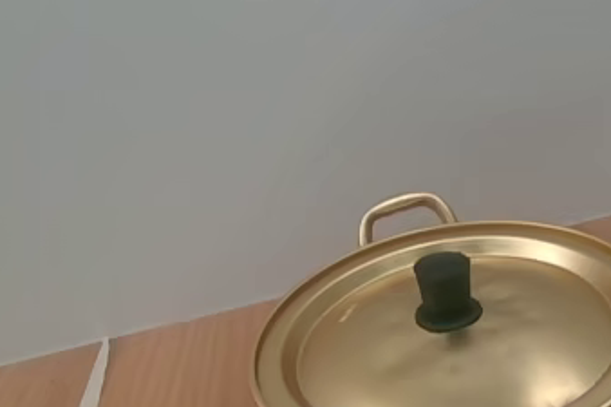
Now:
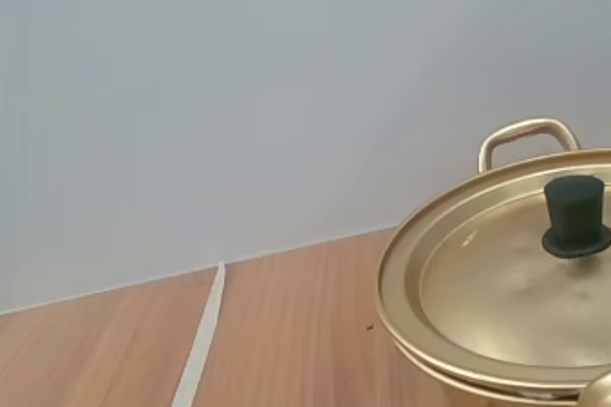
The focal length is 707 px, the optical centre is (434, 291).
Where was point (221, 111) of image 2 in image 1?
[102, 185]
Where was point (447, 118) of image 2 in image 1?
[333, 189]
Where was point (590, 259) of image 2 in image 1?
[460, 332]
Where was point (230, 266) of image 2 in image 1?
[115, 341]
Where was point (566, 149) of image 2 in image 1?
[442, 221]
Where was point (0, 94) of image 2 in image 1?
out of view
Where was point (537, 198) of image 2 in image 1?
[410, 273]
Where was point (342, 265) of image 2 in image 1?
[231, 337]
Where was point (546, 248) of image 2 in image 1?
[419, 323]
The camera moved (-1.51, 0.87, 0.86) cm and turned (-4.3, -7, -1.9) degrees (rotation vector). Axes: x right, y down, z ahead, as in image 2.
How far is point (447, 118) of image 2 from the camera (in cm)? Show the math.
Same point in image 1: (333, 189)
Lens distortion: small
Without the rotation = (333, 189) rotated by (4.3, 7, 1.9) degrees = (424, 133)
Parallax in x = 424 - 447 = -23 px
Pixels from centre = 424 - 434 = -10 px
Depth = (focal length * move right - pixels from centre * move ahead) / parallax = (707 * (-1.51) - (-10) * 0.86) / (-23) = (-1067.57 - (-8.6)) / (-23) = -1058.97 / (-23) = 46.0 cm
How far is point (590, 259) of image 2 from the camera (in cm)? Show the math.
Same point in image 1: (460, 332)
Lens distortion: small
Without the rotation = (460, 332) rotated by (4.3, 7, 1.9) degrees = (547, 281)
Parallax in x = 547 - 590 = -43 px
Pixels from centre = 547 - 434 = 113 px
Depth = (focal length * move right - pixels from centre * move ahead) / parallax = (707 * (-1.51) - 113 * 0.86) / (-43) = (-1067.57 - 97.18) / (-43) = -1164.75 / (-43) = 27.1 cm
